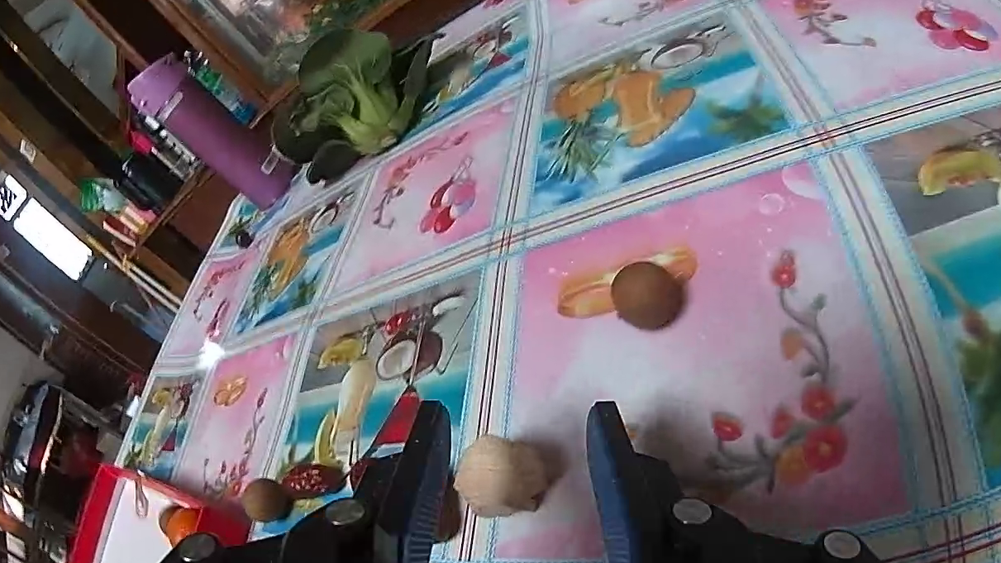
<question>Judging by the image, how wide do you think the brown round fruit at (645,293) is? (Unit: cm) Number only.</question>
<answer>2.3</answer>
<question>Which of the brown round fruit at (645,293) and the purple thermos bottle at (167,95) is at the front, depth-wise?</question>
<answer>brown round fruit</answer>
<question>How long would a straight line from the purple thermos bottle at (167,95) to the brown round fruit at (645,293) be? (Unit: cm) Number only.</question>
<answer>52.0</answer>
